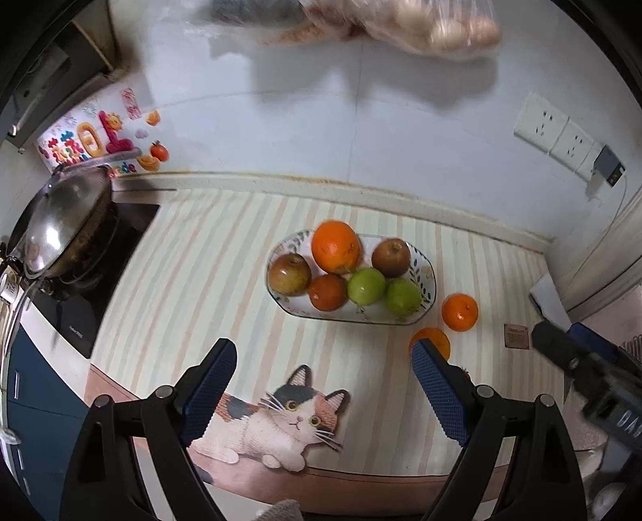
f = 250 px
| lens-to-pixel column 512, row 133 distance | 27 cm |
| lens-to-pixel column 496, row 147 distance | 30 cm |
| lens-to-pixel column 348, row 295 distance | 36 cm |
